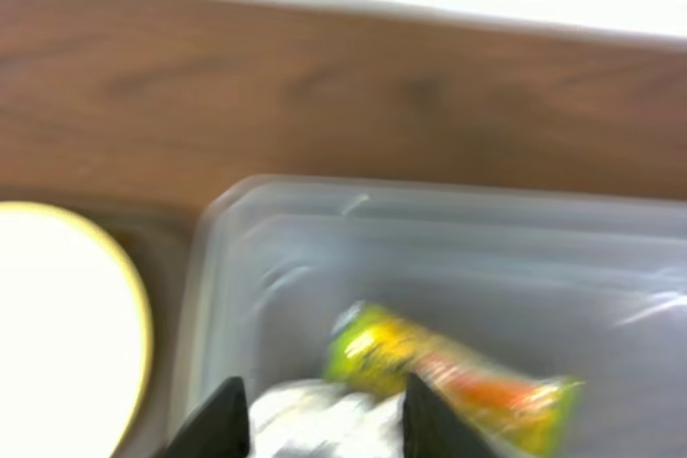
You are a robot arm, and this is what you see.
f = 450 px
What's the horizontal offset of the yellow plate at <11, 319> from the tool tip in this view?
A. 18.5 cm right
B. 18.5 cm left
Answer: B. 18.5 cm left
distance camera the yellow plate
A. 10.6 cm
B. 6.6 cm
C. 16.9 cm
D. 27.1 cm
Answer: D. 27.1 cm
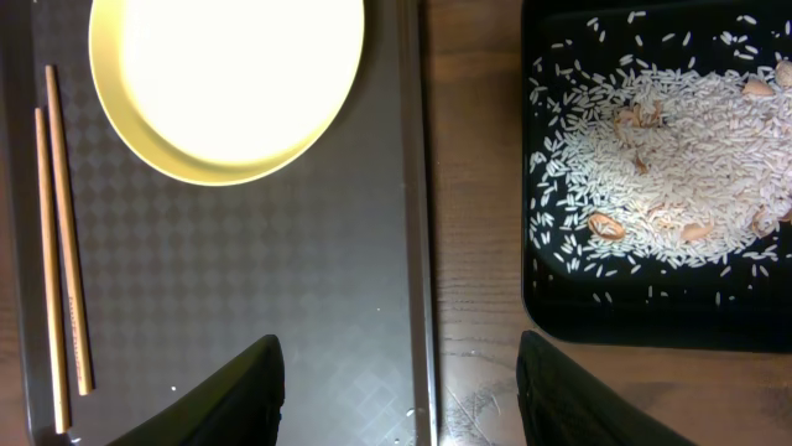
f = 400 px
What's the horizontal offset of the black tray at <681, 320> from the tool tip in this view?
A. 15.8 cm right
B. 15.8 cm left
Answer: A. 15.8 cm right
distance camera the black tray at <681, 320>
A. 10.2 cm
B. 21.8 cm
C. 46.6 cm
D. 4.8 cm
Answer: B. 21.8 cm
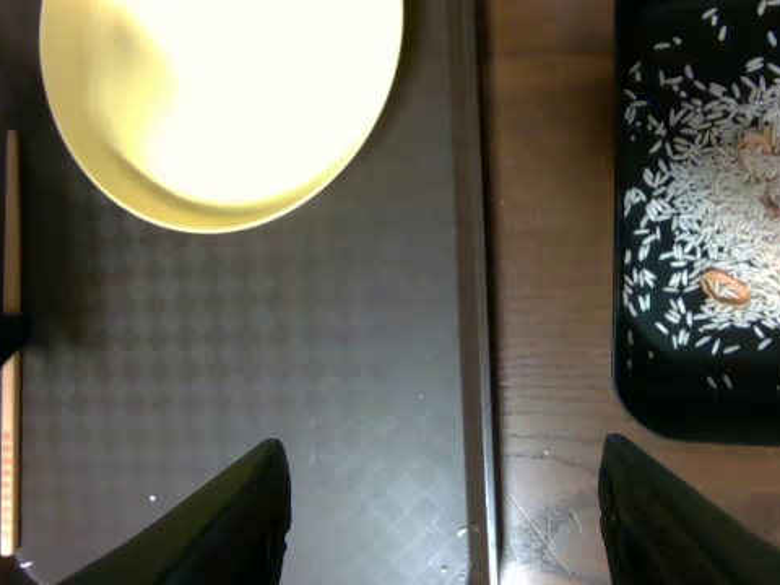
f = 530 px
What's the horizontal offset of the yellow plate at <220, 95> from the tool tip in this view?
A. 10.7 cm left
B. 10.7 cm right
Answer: A. 10.7 cm left
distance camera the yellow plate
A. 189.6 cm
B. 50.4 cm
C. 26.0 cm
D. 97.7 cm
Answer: C. 26.0 cm
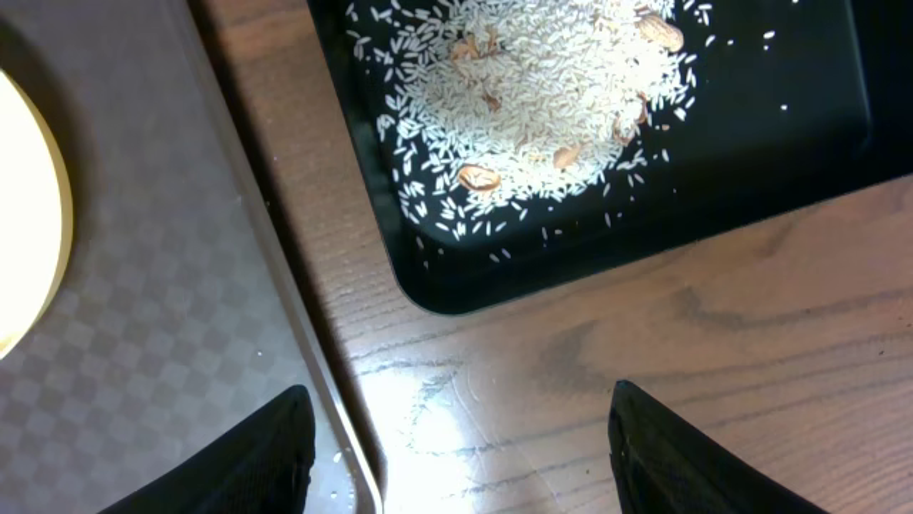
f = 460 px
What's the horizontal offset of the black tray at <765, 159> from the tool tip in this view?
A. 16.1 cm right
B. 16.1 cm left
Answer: A. 16.1 cm right
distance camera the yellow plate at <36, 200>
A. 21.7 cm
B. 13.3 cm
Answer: A. 21.7 cm
